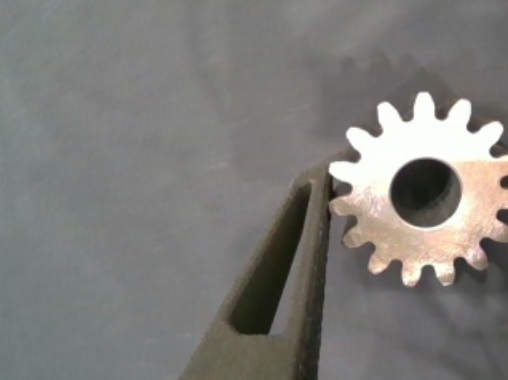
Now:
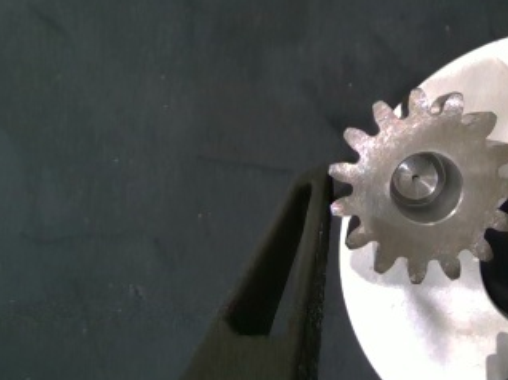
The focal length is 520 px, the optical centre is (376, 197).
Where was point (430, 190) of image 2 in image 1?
moved
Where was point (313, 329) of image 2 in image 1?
on the gripper
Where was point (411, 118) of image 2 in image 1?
moved
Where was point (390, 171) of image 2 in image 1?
moved
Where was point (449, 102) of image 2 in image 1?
moved
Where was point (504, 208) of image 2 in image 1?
on the gripper
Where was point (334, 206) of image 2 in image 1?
on the gripper
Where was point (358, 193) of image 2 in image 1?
moved
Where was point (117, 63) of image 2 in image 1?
out of view
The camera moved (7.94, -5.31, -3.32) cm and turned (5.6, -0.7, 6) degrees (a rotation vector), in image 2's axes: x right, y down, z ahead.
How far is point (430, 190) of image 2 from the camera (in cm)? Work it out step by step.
Match in image 1: it moved, so can't triangulate
Estimated depth ≈ 12.2 cm
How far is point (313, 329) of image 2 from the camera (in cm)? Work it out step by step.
Match in image 1: it moves with the camera, so can't triangulate
Estimated depth ≈ 8.7 cm
